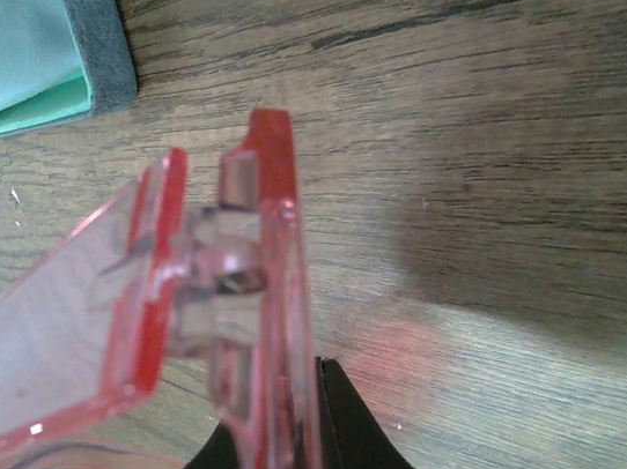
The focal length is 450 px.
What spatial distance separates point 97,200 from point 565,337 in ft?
0.52

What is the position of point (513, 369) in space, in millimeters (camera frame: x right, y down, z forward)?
(43, 29, 101)

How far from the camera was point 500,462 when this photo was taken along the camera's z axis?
0.11 meters

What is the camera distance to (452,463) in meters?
0.12

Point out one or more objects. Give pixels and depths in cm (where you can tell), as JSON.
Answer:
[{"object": "table", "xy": [501, 118], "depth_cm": 8.2}, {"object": "sunglasses", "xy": [252, 280]}]

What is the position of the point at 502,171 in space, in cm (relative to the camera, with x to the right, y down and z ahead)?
(3.5, -1.2, 8.6)

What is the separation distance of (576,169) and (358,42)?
4.7 centimetres

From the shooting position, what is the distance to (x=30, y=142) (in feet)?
0.61

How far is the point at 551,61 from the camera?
7.5cm

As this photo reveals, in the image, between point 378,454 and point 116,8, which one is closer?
point 378,454

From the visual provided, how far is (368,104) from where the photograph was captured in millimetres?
95

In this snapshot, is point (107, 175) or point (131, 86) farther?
point (107, 175)

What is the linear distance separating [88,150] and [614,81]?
0.521 feet

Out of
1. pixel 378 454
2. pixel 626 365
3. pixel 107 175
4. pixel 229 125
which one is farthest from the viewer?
pixel 107 175

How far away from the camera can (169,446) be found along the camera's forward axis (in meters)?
0.22

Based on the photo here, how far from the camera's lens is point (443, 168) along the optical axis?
0.09 metres

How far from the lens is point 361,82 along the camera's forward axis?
0.09 metres

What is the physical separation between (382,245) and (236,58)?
5.8cm
